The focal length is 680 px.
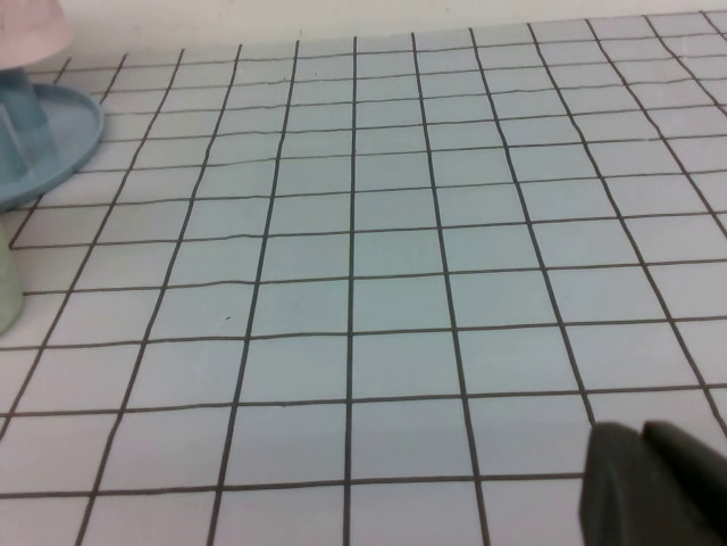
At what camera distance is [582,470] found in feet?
0.834

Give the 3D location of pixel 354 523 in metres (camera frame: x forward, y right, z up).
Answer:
(0.242, 0.000, -0.085)

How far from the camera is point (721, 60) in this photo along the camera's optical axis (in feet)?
1.642

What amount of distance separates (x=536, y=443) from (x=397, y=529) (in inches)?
2.54

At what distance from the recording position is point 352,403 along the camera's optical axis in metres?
0.281

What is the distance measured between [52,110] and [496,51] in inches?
12.75

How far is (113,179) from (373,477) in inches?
10.17

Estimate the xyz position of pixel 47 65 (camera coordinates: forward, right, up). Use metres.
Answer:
(0.538, -0.239, 0.168)

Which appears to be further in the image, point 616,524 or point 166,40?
point 166,40

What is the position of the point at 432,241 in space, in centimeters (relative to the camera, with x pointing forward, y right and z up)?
(35.9, 4.1, 2.1)

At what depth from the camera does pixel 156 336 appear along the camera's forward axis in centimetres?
31.5

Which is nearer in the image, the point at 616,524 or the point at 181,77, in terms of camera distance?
the point at 616,524

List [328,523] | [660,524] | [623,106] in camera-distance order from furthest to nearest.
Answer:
[623,106]
[328,523]
[660,524]

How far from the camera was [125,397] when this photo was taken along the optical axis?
0.289m

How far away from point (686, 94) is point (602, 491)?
0.434m

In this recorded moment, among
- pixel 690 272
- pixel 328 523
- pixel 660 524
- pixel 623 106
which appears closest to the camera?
pixel 660 524

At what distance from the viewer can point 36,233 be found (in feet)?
1.235

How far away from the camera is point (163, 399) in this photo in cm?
28.7

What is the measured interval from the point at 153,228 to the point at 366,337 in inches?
5.69

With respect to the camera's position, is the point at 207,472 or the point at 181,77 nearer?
the point at 207,472

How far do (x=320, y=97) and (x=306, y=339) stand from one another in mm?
235

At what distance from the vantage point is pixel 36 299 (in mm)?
337

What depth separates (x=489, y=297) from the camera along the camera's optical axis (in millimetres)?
325
